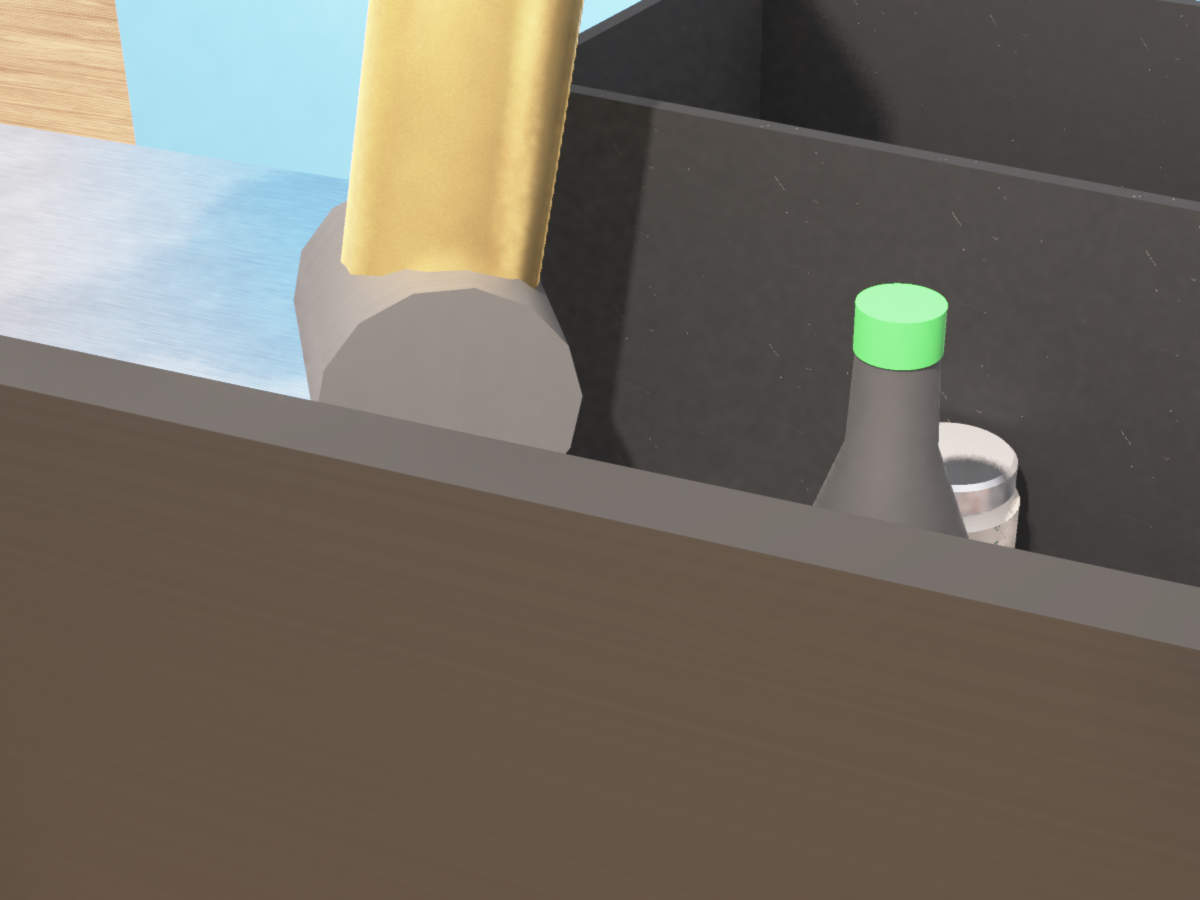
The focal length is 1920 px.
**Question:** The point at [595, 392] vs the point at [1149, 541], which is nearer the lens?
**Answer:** The point at [1149, 541]

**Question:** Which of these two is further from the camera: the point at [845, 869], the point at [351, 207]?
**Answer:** The point at [351, 207]

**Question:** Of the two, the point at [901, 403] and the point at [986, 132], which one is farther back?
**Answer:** The point at [986, 132]

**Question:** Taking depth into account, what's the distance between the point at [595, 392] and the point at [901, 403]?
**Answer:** 30.0 centimeters

